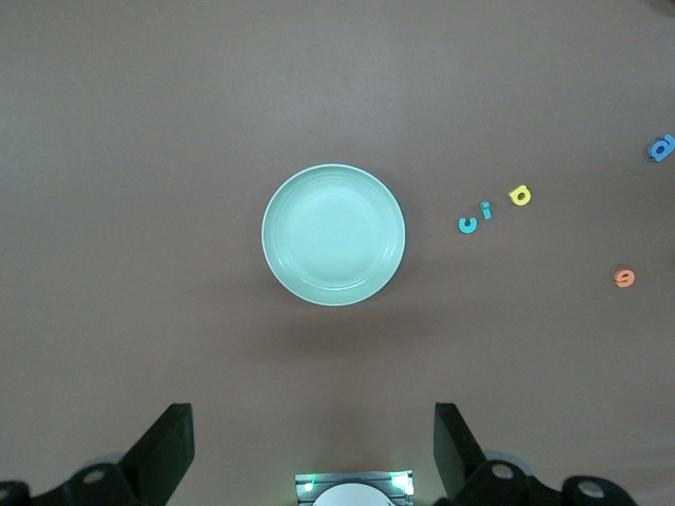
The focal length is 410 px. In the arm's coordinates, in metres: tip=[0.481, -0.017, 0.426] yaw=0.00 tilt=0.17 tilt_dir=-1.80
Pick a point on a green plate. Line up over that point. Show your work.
Green plate: at (333, 227)
Going straight down, the gripper lands at: (344, 226)
Error right in the picture: about -0.015 m
Error up in the picture: about 0.000 m
Picture right, in the arm's axes = (cos(yaw), sin(yaw)) = (cos(0.00), sin(0.00)) = (1.000, 0.000)
Picture up, in the arm's axes = (-sin(yaw), cos(yaw)) = (0.000, 1.000)
Move = error right * picture right + error up * picture up = -0.015 * (1.000, 0.000) + 0.000 * (0.000, 1.000) = (-0.015, 0.000) m
Goal = tip + move = (0.481, -0.017) + (-0.015, 0.000) = (0.466, -0.017) m
Distance to move = sqrt((-0.015)^2 + 0.000^2) = 0.015 m
Lined up before the move (within 0.02 m)? 0.015 < 0.02, so yes
